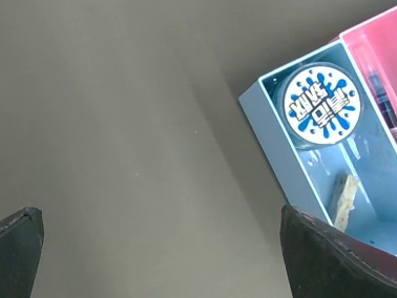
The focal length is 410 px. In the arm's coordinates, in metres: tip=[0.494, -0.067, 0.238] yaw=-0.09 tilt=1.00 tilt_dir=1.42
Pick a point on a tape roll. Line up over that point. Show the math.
Tape roll: at (321, 104)
Spot straight below the gripper: (141, 217)
Error right in the image: about 0.132 m
Error up in the image: about 0.082 m
Image right, in the arm's axes = (cos(yaw), sin(yaw)) = (cos(-0.09), sin(-0.09)) = (0.996, -0.090)
Image up, in the arm's axes = (-sin(yaw), cos(yaw)) = (0.090, 0.996)
Move = error right * image right + error up * image up = 0.132 * (0.996, -0.090) + 0.082 * (0.090, 0.996) = (0.139, 0.070) m
Goal = tip + move = (0.494, -0.067) + (0.139, 0.070) = (0.633, 0.003) m
Length of the move = sqrt(0.139^2 + 0.070^2) = 0.156 m
Lined up already (within 0.02 m)? 0.156 >= 0.02, so no
